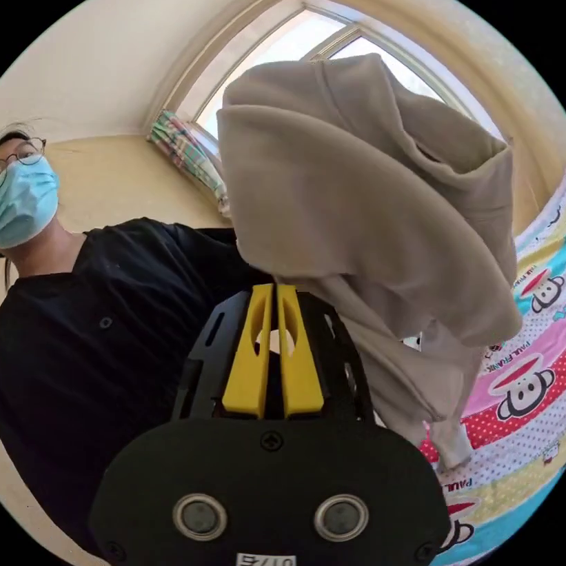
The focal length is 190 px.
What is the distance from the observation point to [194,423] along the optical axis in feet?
0.14

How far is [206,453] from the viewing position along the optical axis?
3.7 centimetres

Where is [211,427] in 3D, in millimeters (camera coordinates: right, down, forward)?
(-20, 41, 44)

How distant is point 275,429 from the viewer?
45 mm

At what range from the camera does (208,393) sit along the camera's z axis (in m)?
0.06

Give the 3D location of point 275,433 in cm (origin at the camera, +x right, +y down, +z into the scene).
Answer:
(-0.2, 4.2, 4.4)

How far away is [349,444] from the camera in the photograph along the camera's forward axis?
0.135 ft

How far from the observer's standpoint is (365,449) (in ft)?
0.13

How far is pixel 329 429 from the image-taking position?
0.147 feet

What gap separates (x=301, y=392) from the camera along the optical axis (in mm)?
61

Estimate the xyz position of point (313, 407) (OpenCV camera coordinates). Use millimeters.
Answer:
(11, 42, 57)

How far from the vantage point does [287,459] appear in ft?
0.12
